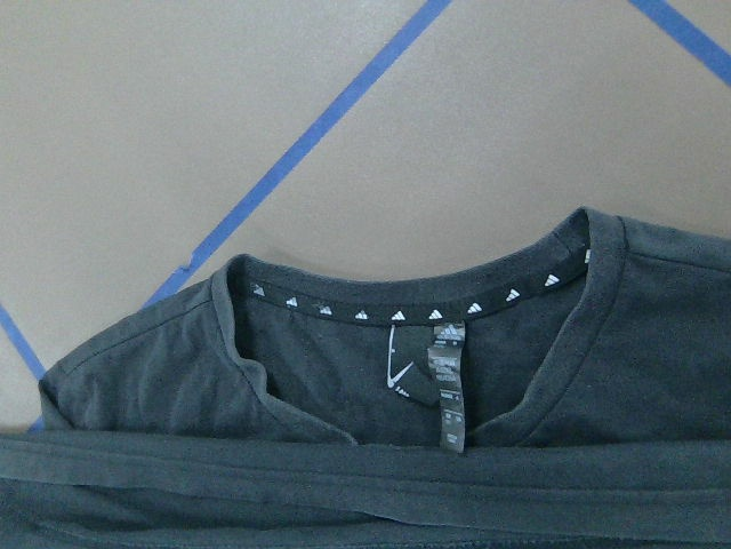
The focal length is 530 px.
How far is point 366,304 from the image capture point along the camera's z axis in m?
0.271

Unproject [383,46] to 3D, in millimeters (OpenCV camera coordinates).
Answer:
(9, -120, 280)

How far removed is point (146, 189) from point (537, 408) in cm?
25.1

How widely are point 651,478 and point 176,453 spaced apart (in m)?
0.241

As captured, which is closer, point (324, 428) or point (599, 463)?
point (599, 463)

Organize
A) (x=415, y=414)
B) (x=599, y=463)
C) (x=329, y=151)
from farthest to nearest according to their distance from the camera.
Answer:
1. (x=329, y=151)
2. (x=415, y=414)
3. (x=599, y=463)

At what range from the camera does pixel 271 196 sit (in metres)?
0.295

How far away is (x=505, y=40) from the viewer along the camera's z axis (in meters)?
0.261

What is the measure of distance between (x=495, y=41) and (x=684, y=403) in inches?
7.49

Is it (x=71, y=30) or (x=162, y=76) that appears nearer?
(x=162, y=76)

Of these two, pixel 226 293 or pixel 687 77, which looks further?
pixel 226 293

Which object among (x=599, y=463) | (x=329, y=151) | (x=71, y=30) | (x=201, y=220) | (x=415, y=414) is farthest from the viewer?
(x=71, y=30)

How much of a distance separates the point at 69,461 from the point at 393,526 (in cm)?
19.7

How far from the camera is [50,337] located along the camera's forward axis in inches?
13.27

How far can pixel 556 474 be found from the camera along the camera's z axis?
0.235m

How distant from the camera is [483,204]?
0.857ft

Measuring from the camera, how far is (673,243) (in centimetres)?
22.7

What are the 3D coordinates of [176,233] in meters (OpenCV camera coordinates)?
(-0.112, -0.023, 0.311)

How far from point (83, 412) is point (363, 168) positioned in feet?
0.739

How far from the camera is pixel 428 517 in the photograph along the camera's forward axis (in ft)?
0.817

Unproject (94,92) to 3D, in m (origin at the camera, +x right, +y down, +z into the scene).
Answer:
(-0.174, -0.115, 0.335)

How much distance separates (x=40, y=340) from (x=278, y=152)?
20.0 cm

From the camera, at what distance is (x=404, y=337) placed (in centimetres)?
26.5
